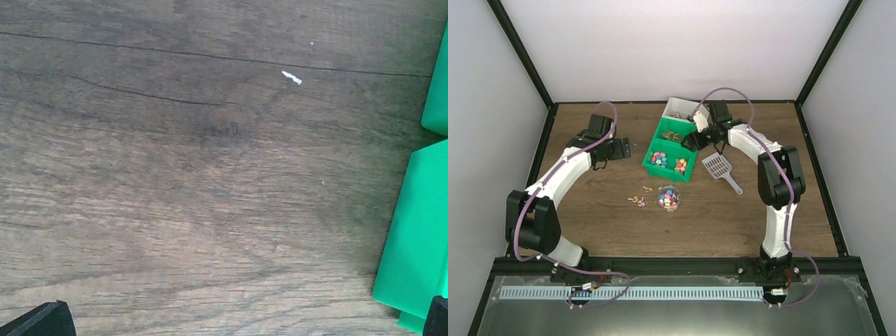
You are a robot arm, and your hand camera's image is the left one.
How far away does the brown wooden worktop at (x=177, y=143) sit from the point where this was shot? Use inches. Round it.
It's roughly 9 inches from the lens.
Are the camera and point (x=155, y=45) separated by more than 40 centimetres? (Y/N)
N
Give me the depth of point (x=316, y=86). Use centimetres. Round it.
Looks like 25 centimetres.
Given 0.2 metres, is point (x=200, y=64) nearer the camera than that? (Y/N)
N
